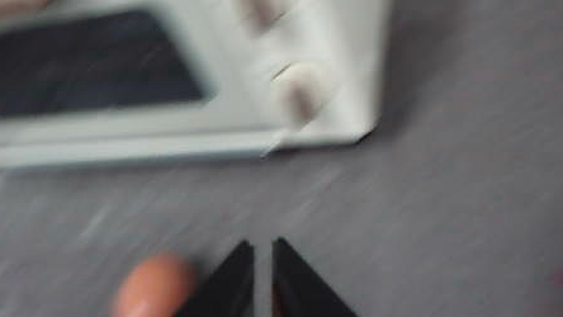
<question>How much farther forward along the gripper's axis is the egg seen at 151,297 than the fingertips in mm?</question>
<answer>The remaining forward travel before the fingers are even with the egg seen at 151,297 is 177 millimetres.</answer>
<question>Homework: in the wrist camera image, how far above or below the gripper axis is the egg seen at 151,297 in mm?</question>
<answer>The gripper's vertical error to the egg seen at 151,297, expressed in its own frame, is 151 millimetres down.</answer>
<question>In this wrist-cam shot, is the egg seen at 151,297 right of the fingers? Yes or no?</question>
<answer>No.</answer>
